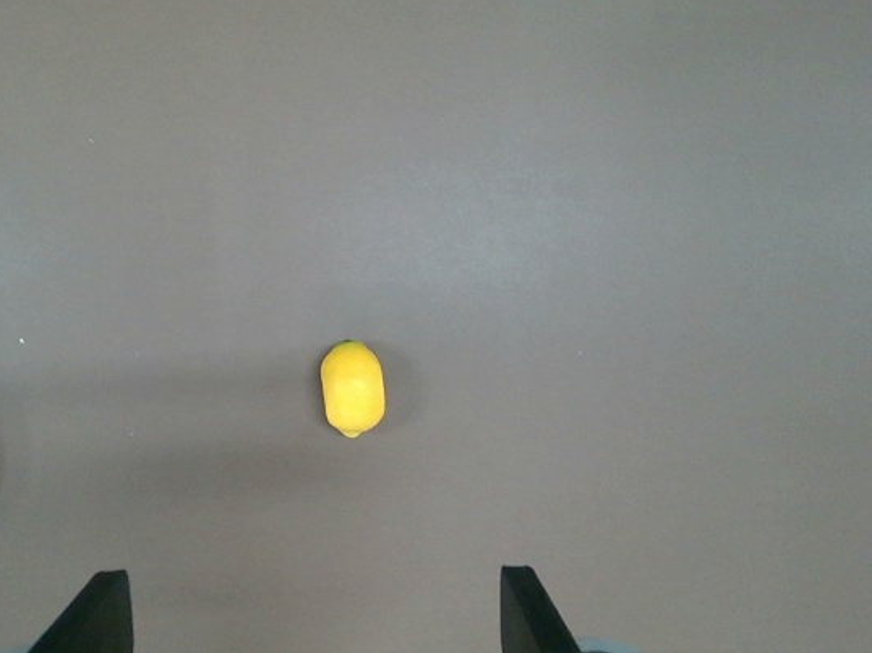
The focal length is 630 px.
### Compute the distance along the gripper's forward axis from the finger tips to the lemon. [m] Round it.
0.41 m

